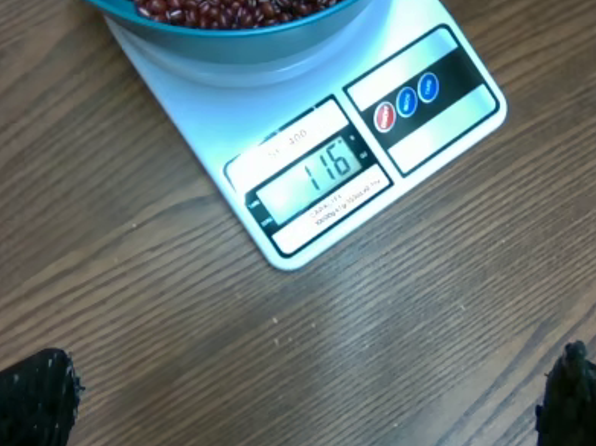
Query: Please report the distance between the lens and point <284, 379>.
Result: Somewhere near 25.2 centimetres.
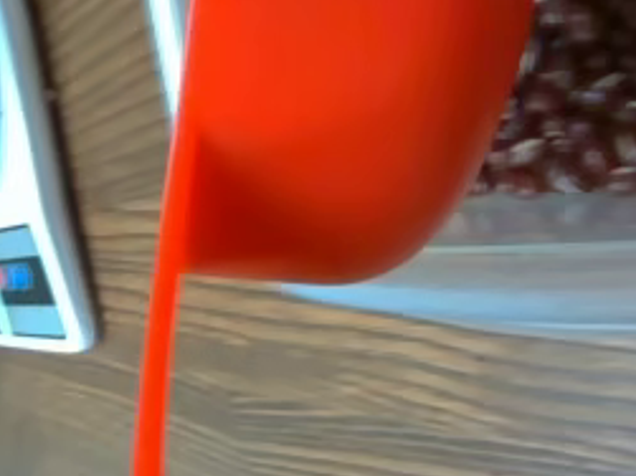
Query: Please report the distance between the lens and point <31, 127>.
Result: Somewhere near 33.9 centimetres.
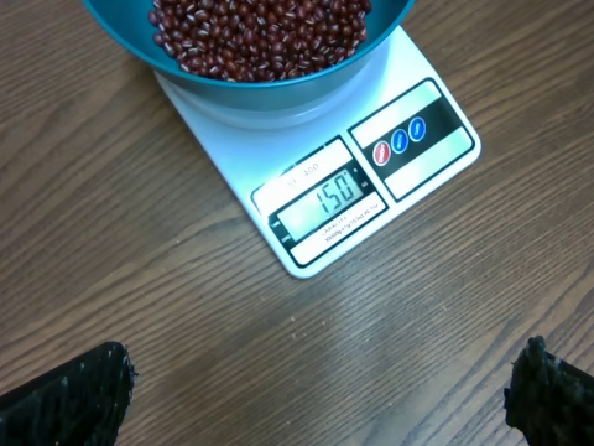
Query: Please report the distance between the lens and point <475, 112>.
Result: Somewhere near 27.4 centimetres.
